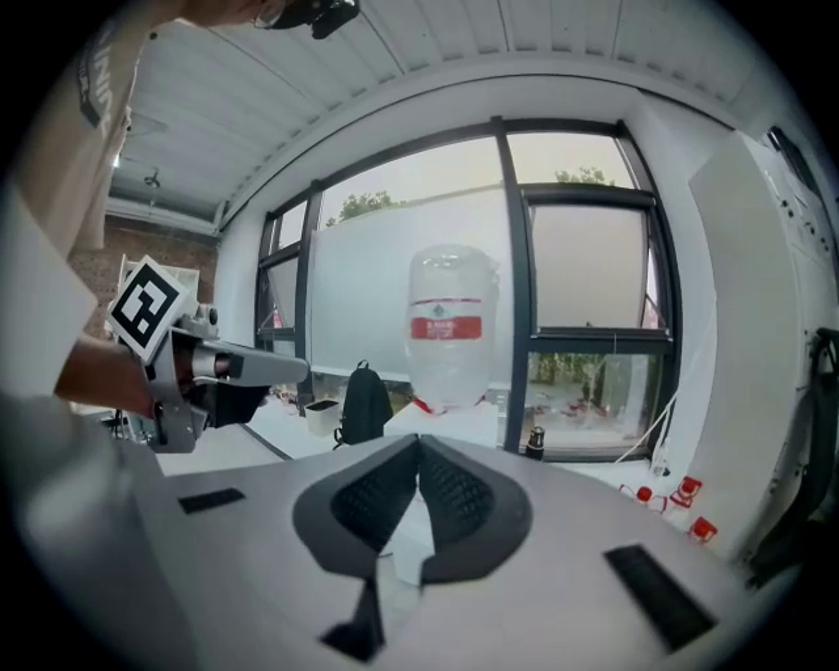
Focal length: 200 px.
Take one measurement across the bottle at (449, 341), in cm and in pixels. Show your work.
Actual span: about 43.3 cm
Edge pixels: (445, 411), (456, 245)
Apparent span = sqrt((456 - 445)^2 + (411 - 245)^2) = 166 px
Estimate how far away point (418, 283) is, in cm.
51.5
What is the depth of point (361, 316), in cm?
138.6
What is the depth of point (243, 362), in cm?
13.3
